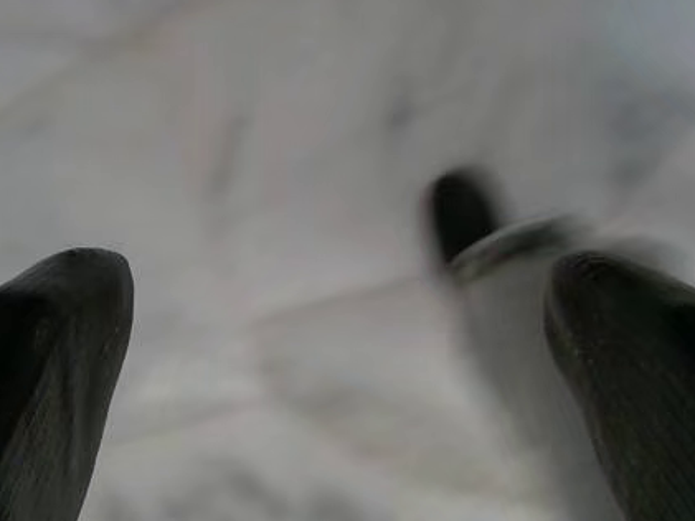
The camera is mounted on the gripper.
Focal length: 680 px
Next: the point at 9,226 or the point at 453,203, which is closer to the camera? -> point at 453,203
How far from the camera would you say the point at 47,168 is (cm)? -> 70.9
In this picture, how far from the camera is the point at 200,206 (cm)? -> 68.9
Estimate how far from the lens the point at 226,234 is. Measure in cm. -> 68.6
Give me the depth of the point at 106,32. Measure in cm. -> 68.7
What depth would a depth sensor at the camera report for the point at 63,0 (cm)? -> 68.7
